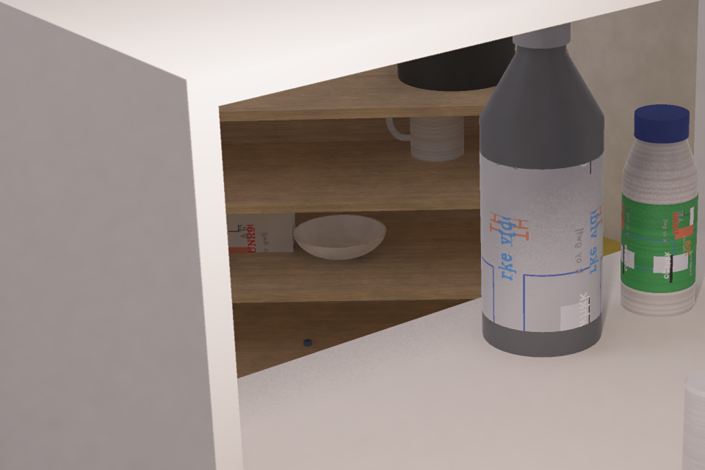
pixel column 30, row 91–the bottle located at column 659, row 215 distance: 44 cm
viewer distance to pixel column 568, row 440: 88 cm
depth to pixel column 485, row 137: 95 cm
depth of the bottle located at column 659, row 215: 99 cm
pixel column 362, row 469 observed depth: 87 cm
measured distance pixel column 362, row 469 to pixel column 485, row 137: 20 cm
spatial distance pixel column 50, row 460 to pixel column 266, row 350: 193 cm
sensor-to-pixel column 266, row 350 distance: 267 cm
